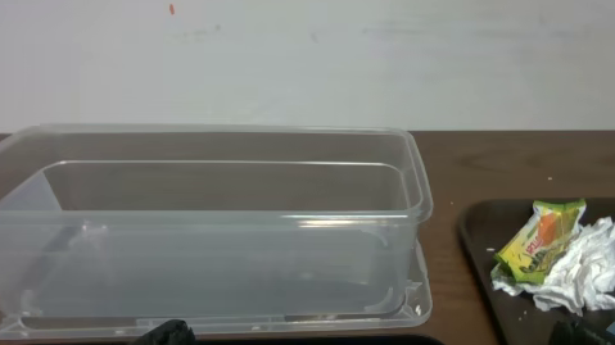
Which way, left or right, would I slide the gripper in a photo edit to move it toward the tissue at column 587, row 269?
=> right
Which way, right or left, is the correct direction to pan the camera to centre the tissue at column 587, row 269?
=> right
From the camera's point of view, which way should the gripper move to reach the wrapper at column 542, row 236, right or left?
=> right
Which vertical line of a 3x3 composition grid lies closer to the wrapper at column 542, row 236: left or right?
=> right
